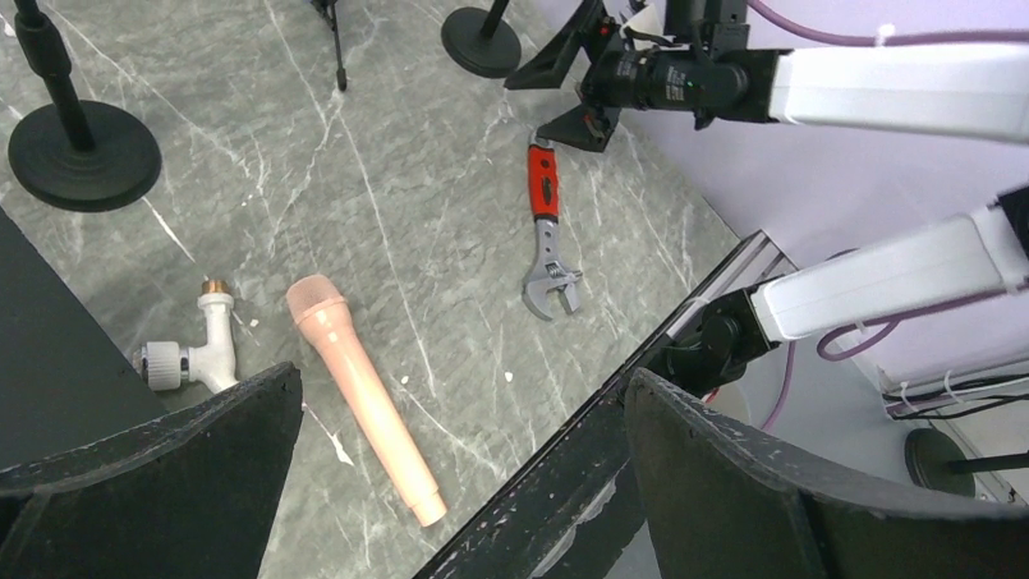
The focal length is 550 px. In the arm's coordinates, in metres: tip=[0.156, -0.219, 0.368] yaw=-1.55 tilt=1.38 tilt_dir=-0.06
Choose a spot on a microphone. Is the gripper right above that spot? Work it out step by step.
Microphone: at (316, 301)
Spot straight below the gripper: (310, 515)
Gap right in the picture ≈ -0.026 m
Gap up in the picture ≈ 0.165 m
Picture right, in the arm's axes = (cos(yaw), sin(yaw)) = (cos(-1.55), sin(-1.55)) = (0.021, -1.000)
Picture up, in the arm's axes = (-sin(yaw), cos(yaw)) = (1.000, 0.021)
Move = gap right × picture right + gap up × picture up = -0.026 × (0.021, -1.000) + 0.165 × (1.000, 0.021) = (0.164, 0.029) m
Target = tip + move = (0.156, -0.219) + (0.164, 0.029) = (0.320, -0.190) m
Distance to move = √(0.164² + 0.029²) = 0.167 m
Lined up (within 0.02 m)? 0.167 ≥ 0.02, so no
